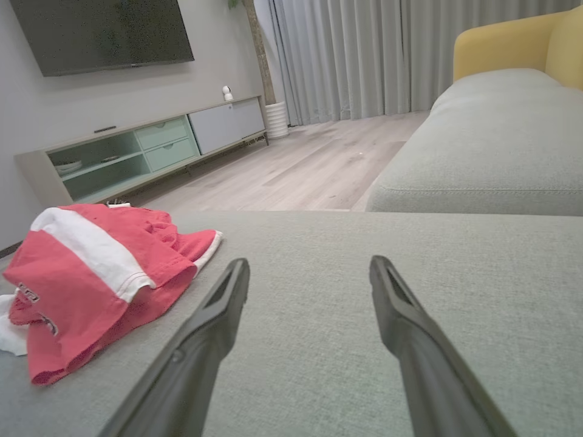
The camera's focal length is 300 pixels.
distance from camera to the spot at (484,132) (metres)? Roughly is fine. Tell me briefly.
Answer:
Roughly 0.7 m from the viewpoint.
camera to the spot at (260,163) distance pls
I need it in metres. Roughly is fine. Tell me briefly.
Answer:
2.6 m.
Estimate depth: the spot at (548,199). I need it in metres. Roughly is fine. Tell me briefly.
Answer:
0.4 m, roughly.
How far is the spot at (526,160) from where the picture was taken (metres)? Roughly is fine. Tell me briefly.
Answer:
Depth: 0.5 m.
